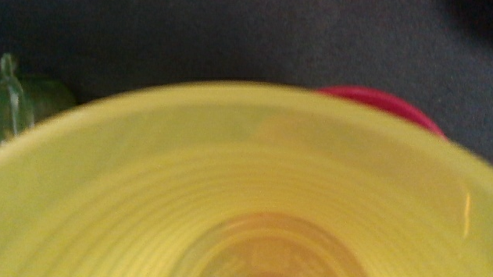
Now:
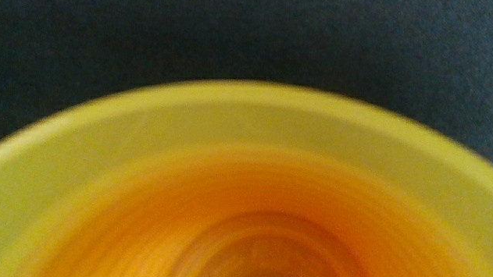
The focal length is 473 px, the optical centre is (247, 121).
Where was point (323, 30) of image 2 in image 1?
[333, 48]
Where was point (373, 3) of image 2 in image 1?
[365, 33]
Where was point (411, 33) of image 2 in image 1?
[388, 53]
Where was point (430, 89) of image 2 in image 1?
[398, 89]
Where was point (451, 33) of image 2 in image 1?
[413, 54]
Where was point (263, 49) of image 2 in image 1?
[294, 58]
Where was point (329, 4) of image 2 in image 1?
[337, 32]
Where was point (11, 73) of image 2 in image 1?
[134, 65]
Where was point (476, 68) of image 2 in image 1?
[428, 77]
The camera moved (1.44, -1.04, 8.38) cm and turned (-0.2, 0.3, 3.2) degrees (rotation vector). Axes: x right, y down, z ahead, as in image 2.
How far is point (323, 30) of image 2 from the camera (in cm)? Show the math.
Same point in image 1: (333, 48)
Lens distortion: small
With the camera's turn undone = (333, 48) rotated by (0.2, -0.3, -3.2) degrees = (326, 42)
Parallax in y = 42 − 30 = 12 px
Pixels from centre = 42 − 121 = -79 px
Depth = (focal length × move down − pixels from centre × move ahead) ÷ parallax = (473 × (-1.04) − (-79) × 8.38) ÷ 12 = (-491.92 − (-662.02)) ÷ 12 = 170.1 ÷ 12 = 14.2 cm
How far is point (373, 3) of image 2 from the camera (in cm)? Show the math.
Same point in image 1: (365, 33)
Lens distortion: small
With the camera's turn undone = (365, 33) rotated by (0.2, -0.3, -3.2) degrees = (357, 25)
Parallax in y = 25 − 3 = 22 px
Pixels from centre = 25 − 121 = -96 px
Depth = (focal length × move down − pixels from centre × move ahead) ÷ parallax = (473 × (-1.04) − (-96) × 8.38) ÷ 22 = (-491.92 − (-804.48)) ÷ 22 = 312.56 ÷ 22 = 14.2 cm
